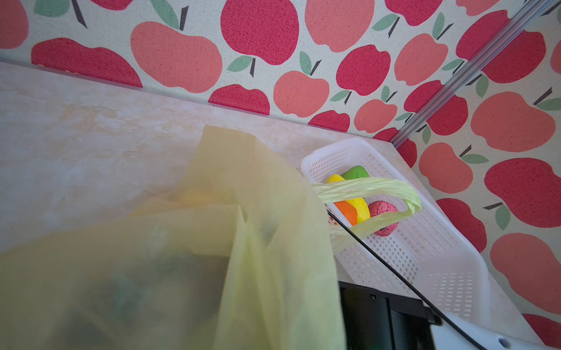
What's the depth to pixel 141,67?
44.8 cm
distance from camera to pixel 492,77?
62.2 cm
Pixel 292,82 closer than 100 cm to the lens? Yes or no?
yes
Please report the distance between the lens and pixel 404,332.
14.1 cm
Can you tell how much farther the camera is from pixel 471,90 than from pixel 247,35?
21.0 cm
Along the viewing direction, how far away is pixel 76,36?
38.3 cm
